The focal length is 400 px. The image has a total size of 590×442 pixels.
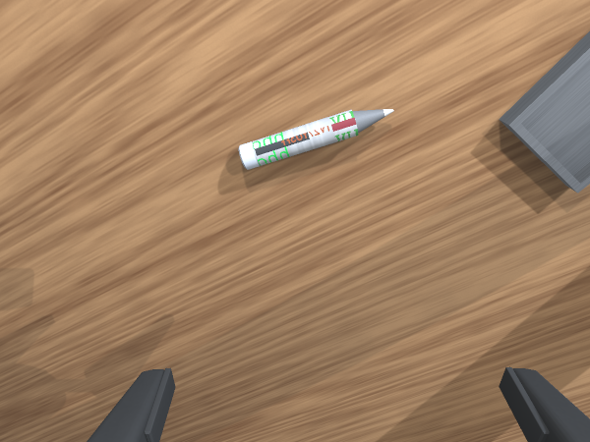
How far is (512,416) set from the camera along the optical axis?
40.3 centimetres

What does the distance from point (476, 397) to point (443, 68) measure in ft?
1.015

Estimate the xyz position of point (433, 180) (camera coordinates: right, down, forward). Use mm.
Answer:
(91, -27, 271)

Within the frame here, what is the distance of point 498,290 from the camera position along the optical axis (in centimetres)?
32.1

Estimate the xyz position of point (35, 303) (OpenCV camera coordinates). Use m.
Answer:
(-0.202, 0.065, 0.308)

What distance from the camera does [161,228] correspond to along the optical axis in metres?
0.280

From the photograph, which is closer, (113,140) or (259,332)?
(113,140)

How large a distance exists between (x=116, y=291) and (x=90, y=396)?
133mm

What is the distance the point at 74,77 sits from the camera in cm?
23.0

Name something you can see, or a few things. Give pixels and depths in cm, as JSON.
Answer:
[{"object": "tray", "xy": [586, 101], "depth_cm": 24.7}, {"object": "marker", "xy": [308, 137], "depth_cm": 23.7}]

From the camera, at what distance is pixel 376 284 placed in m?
0.313

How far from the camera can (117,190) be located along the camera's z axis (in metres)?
0.265

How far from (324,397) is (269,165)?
9.34 inches

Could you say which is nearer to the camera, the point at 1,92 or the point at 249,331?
the point at 1,92

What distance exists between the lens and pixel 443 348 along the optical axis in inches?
13.81

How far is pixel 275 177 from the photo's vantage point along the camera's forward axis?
0.870 feet

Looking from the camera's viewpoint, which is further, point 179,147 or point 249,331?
point 249,331
